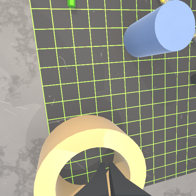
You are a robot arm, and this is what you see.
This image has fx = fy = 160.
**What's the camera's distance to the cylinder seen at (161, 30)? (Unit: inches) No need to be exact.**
5 inches

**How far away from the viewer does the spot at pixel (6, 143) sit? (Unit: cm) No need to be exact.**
17 centimeters

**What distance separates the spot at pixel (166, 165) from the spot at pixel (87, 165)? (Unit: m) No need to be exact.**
0.12 meters

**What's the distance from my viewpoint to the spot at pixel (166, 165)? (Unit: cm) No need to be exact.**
24 centimeters

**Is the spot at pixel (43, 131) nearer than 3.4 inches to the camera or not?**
No

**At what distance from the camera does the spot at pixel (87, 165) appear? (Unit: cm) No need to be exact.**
20 centimeters

